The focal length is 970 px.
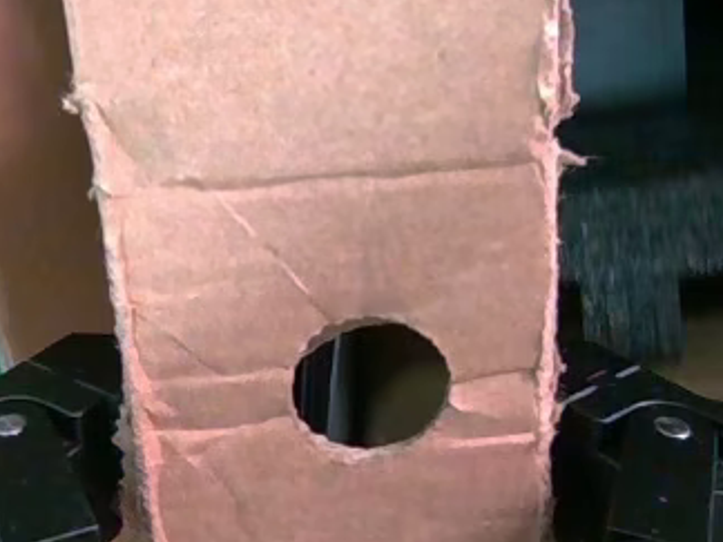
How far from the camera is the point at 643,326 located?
1.398 ft

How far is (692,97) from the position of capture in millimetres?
478

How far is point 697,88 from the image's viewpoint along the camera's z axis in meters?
0.484

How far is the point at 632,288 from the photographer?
417 mm

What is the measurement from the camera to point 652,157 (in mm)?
426

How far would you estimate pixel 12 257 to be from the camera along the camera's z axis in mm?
281
